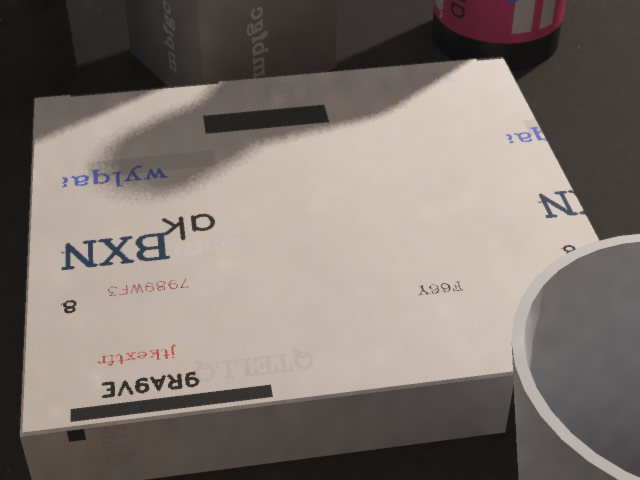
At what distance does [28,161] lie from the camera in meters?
0.467

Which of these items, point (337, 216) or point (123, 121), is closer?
point (337, 216)

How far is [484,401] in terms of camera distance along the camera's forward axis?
34.8 centimetres

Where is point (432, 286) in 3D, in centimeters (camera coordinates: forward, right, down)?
(37.0, 3.7, 1.5)

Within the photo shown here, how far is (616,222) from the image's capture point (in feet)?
1.441

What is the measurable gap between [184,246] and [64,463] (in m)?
0.086

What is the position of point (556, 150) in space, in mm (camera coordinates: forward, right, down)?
(474, 100, -38)

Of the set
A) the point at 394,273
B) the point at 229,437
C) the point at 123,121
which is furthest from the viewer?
the point at 123,121

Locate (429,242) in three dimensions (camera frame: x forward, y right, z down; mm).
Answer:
(386, 38, 1)

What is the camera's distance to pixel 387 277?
1.224 ft

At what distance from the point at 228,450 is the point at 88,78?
232 millimetres

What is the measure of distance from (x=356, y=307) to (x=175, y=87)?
144mm

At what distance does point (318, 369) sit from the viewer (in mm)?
342

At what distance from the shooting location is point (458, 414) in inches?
13.80

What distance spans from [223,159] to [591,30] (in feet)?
0.727

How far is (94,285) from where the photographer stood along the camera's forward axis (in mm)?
370

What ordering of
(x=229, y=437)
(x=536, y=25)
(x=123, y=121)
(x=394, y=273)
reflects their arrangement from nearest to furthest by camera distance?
(x=229, y=437), (x=394, y=273), (x=123, y=121), (x=536, y=25)

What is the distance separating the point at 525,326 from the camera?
27.5 cm

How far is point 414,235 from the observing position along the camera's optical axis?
38.9 cm

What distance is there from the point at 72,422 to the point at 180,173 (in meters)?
0.119

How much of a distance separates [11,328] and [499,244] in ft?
0.567

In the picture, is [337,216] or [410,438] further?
[337,216]
